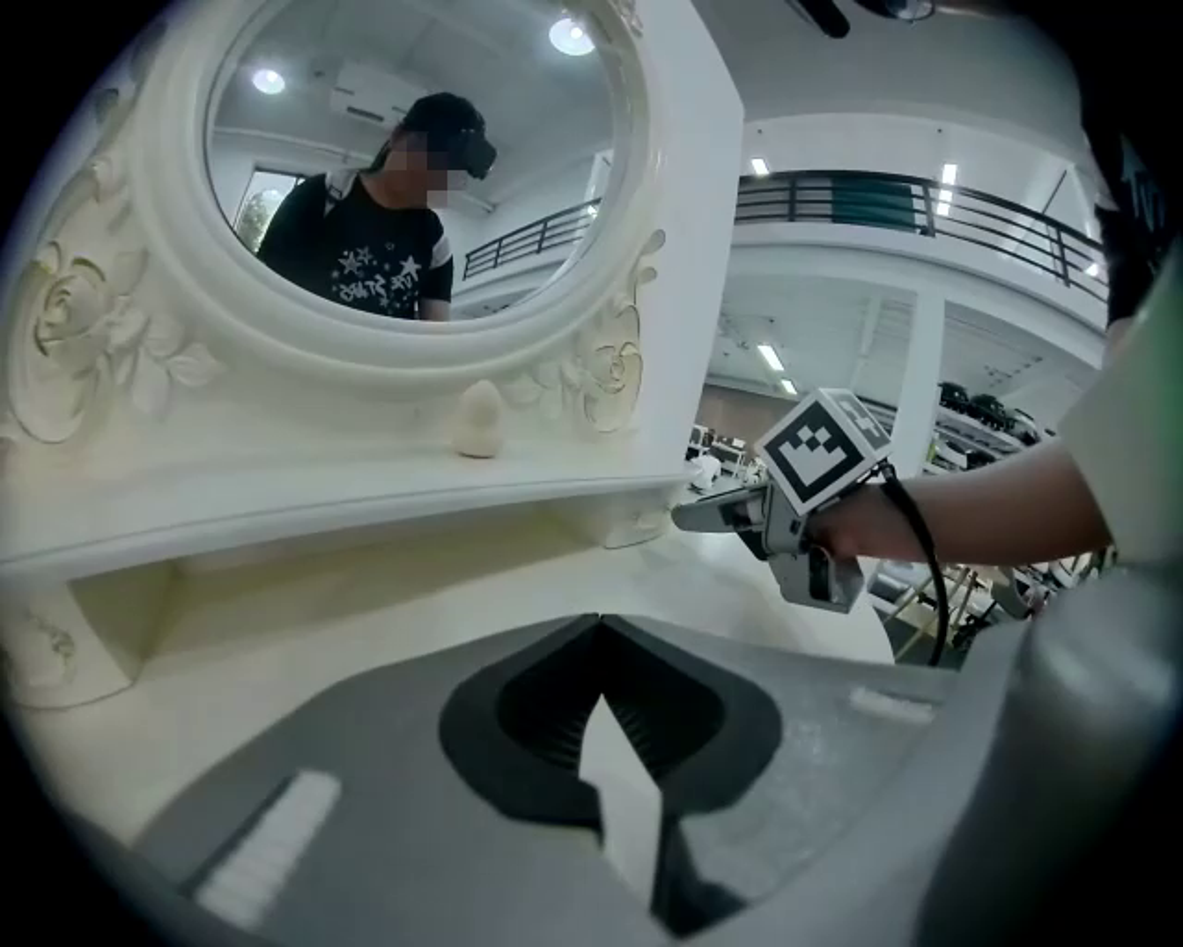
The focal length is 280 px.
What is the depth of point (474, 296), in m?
3.85
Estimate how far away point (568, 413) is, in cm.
32.4
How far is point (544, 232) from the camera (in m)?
3.28
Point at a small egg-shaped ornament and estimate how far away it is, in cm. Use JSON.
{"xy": [481, 420], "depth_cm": 19.7}
